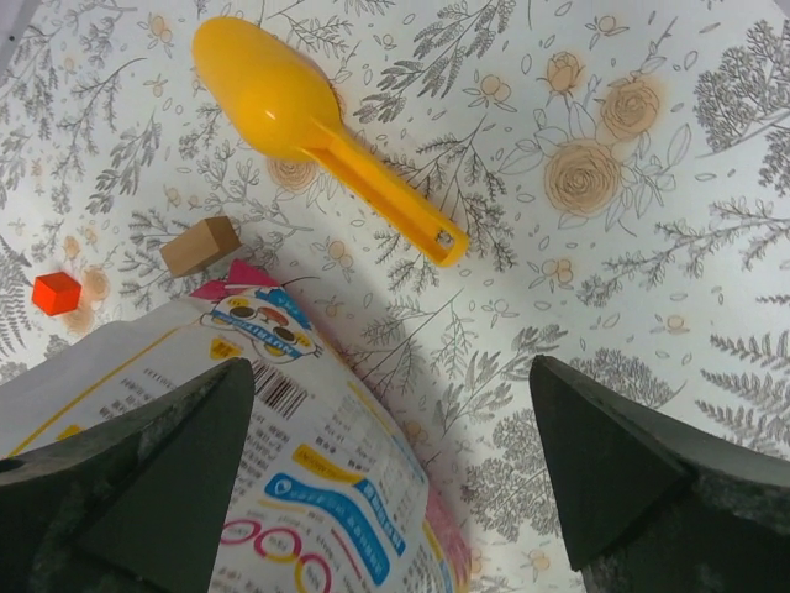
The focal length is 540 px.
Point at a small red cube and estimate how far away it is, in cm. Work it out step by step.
Location: (56, 294)
Edges: (56, 272), (56, 315)
Span in the image = 315 - 272 = 43 px
Actual span ≈ 3.7 cm
Depth = focal length · actual span / span in the image = 540 · 3.7 / 43 = 46.5 cm
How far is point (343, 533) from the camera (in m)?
0.222
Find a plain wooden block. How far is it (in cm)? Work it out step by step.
Location: (201, 245)
Edges: (166, 264), (232, 228)
Span in the image = √((232 - 166)² + (264 - 228)²) = 75 px
Actual span ≈ 5.5 cm
Depth = focal length · actual span / span in the image = 540 · 5.5 / 75 = 39.6 cm
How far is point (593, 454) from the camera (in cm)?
10.6
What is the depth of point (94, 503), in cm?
7.3
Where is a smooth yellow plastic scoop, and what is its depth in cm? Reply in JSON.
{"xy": [311, 117], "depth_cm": 31.2}
